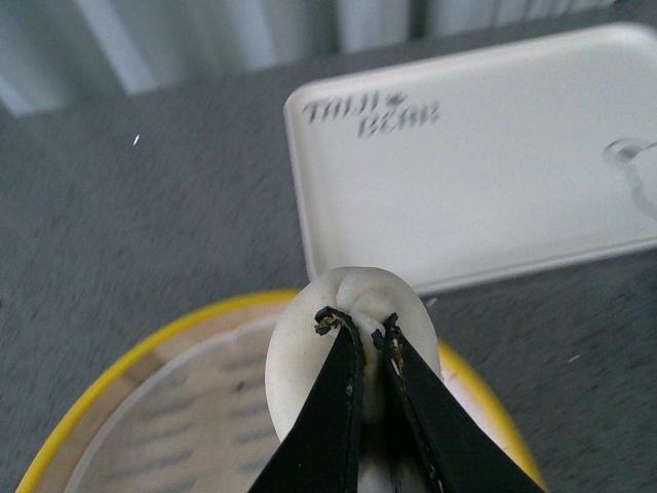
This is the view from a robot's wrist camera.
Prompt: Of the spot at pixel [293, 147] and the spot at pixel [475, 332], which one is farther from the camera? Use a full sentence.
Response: Of the spot at pixel [475, 332] and the spot at pixel [293, 147], the more distant from the viewpoint is the spot at pixel [293, 147].

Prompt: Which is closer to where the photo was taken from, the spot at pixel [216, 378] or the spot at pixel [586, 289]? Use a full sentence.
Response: Between the spot at pixel [216, 378] and the spot at pixel [586, 289], the one that comes first in depth is the spot at pixel [216, 378].

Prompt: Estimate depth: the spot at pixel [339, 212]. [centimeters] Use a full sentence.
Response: The spot at pixel [339, 212] lies at roughly 33.4 cm from the camera.

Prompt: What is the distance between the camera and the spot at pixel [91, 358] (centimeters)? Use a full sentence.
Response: The estimated depth of the spot at pixel [91, 358] from the camera is 28.1 cm.

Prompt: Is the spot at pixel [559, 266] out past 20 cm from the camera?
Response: yes

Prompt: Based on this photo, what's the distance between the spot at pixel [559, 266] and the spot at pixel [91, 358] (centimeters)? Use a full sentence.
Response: The spot at pixel [559, 266] and the spot at pixel [91, 358] are 33.0 cm apart.

